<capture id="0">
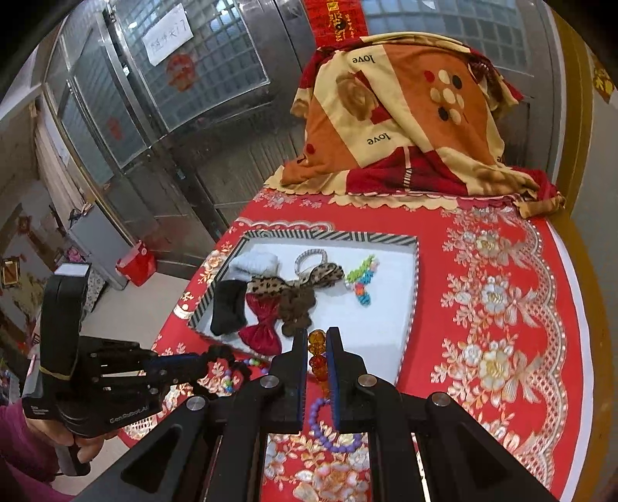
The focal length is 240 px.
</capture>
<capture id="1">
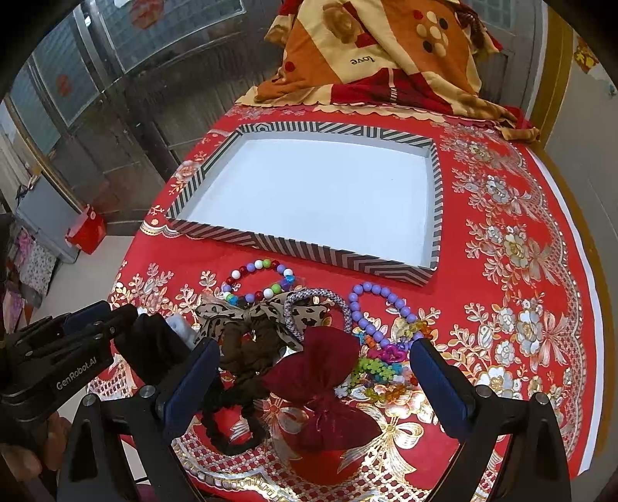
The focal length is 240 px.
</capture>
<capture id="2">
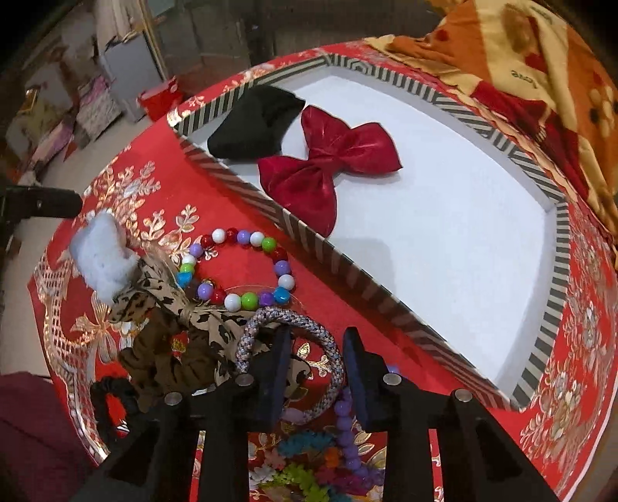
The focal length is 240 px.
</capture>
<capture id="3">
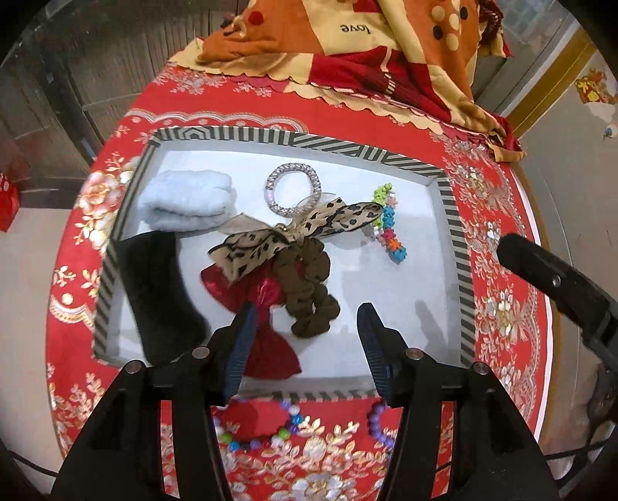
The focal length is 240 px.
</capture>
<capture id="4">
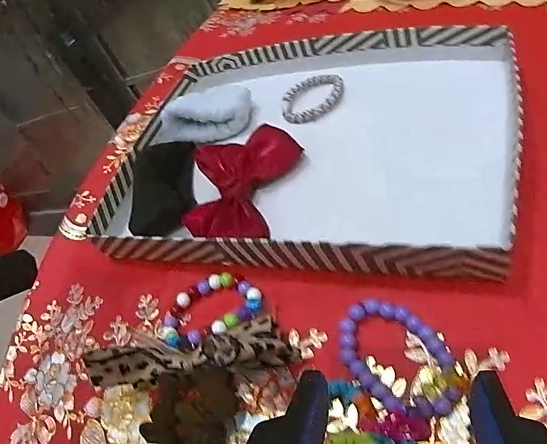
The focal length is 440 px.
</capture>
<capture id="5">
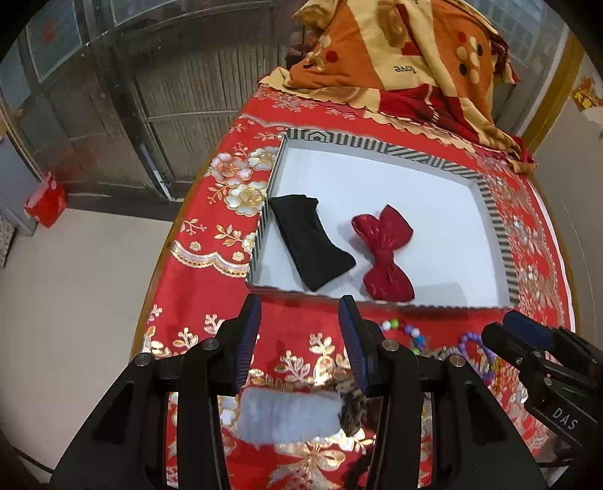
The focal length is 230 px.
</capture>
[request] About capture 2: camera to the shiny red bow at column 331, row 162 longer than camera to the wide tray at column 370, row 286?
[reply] yes
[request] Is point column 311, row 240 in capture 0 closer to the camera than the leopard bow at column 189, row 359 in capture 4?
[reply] no
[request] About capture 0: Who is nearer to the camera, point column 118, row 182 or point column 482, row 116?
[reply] point column 482, row 116
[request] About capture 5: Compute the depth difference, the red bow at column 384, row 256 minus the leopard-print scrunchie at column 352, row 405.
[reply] 6.5 centimeters
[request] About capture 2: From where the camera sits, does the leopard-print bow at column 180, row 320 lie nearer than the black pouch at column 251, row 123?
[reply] yes
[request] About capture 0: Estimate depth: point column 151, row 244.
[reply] 202.1 centimeters
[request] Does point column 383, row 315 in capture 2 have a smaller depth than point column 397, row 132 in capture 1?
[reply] yes
